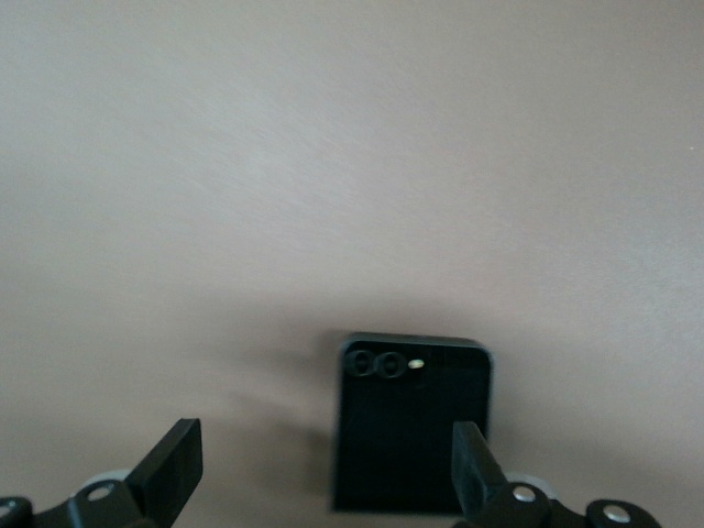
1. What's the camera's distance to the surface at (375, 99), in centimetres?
19.9 cm
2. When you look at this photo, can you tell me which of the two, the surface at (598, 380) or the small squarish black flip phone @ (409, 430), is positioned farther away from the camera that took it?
the surface at (598, 380)
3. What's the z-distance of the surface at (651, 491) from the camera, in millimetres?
212 mm
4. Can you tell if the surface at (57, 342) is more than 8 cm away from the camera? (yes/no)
yes
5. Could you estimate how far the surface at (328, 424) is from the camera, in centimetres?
20.7 cm
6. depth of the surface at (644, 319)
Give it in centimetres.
20.8 cm
